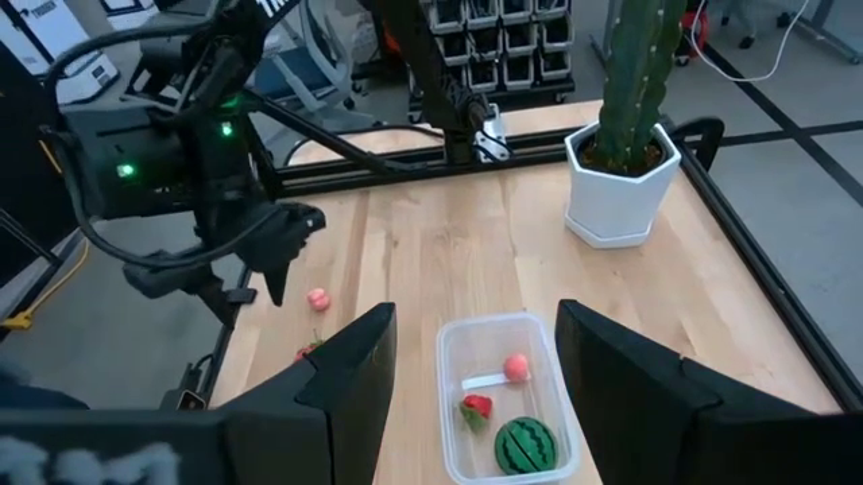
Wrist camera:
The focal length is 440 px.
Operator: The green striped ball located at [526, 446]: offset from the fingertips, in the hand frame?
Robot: 77 millimeters right, 268 millimeters down and 225 millimeters forward.
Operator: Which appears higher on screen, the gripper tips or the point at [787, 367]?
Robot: The gripper tips.
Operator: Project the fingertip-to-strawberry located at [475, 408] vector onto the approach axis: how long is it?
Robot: Approx. 285 millimeters.
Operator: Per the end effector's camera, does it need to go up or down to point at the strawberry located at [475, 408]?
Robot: Down.
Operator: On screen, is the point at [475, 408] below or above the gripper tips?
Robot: Below.
